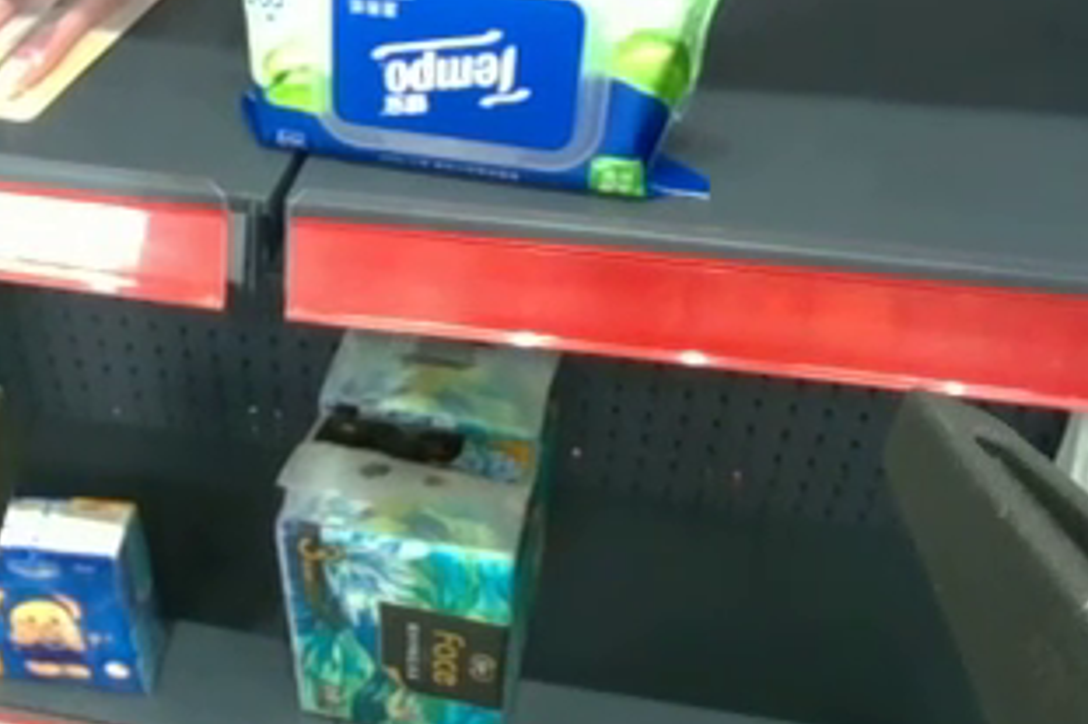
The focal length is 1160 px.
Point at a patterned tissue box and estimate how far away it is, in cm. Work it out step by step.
Location: (418, 540)
Edge pixels: (279, 524), (533, 555)
Size in pixels = √((533 − 279)² + (555 − 524)²) = 256 px
Physical size ≈ 13.5 cm
Distance = focal length × physical size / size in pixels = 1160 × 13.5 / 256 = 61.2 cm
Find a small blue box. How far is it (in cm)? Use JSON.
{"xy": [68, 596], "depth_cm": 68.0}
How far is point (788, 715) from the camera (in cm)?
76.1
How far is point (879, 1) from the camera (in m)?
0.593
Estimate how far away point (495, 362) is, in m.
0.710
